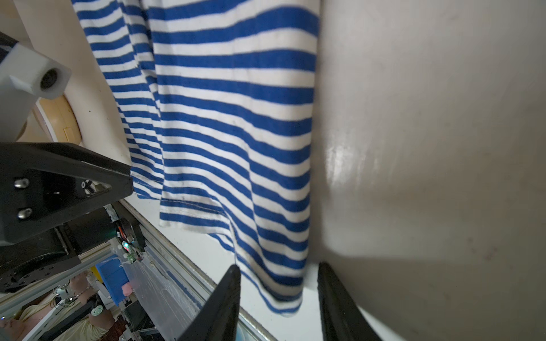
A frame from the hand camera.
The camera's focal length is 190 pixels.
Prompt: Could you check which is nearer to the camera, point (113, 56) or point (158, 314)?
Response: point (113, 56)

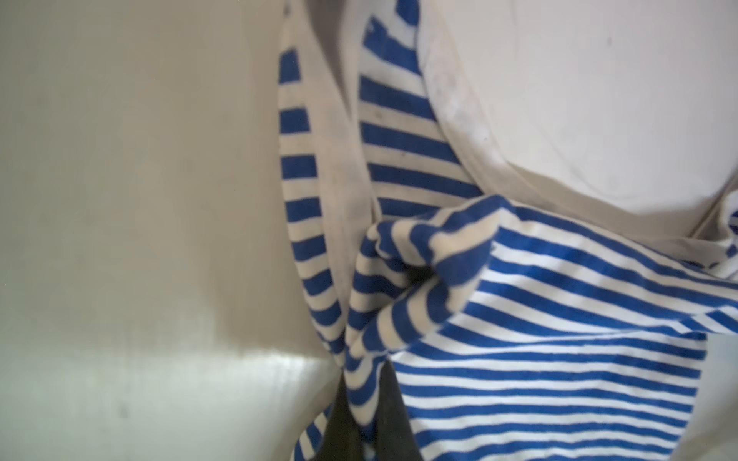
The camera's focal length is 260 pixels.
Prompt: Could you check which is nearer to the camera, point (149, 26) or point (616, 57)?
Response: point (149, 26)

